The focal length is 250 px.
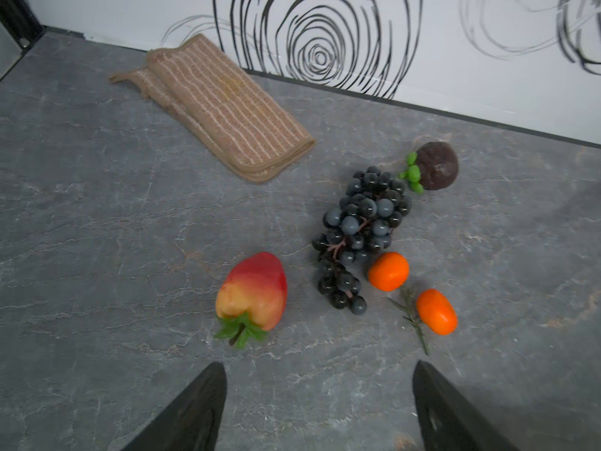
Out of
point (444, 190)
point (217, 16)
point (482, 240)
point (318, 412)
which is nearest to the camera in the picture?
point (318, 412)

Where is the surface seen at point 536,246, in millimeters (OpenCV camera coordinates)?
(336, 28, 329)

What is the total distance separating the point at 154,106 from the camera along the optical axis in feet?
1.16

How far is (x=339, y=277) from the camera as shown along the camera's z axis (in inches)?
9.66

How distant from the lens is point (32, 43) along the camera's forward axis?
1.245 feet

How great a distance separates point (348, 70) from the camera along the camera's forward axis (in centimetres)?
43.5

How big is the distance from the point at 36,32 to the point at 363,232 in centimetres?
55.2

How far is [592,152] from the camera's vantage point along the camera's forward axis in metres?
0.45

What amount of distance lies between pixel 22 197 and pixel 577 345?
629 millimetres

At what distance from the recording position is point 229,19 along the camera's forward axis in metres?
0.40

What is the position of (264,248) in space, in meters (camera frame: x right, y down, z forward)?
(-0.038, 0.025, 0.281)

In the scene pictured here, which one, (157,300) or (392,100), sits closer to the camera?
(157,300)

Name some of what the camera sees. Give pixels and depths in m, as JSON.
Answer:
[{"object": "table", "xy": [79, 234], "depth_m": 0.267}, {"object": "strawberry", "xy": [253, 290], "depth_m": 0.209}]

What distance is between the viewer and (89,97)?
0.35 m

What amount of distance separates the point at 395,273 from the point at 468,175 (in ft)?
0.79

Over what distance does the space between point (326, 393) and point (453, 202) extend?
0.29 meters

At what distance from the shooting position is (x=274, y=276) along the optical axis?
22.8 cm

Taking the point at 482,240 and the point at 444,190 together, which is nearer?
the point at 482,240
